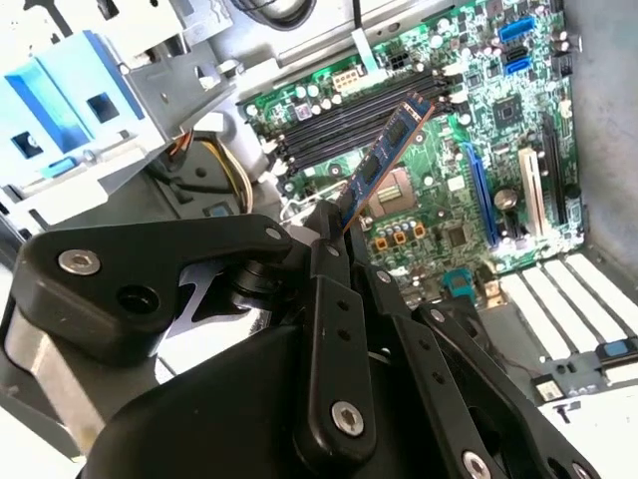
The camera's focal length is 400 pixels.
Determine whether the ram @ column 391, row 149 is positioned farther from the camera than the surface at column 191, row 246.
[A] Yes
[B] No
A
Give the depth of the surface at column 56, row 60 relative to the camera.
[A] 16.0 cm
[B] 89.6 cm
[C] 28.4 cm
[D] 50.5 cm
A
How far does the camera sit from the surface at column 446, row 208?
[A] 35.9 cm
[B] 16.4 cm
A
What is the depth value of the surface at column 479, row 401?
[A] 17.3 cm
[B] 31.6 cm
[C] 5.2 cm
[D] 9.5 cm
D
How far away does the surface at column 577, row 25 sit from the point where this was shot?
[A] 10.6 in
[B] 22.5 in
A
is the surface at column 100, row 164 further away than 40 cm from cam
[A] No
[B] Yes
A
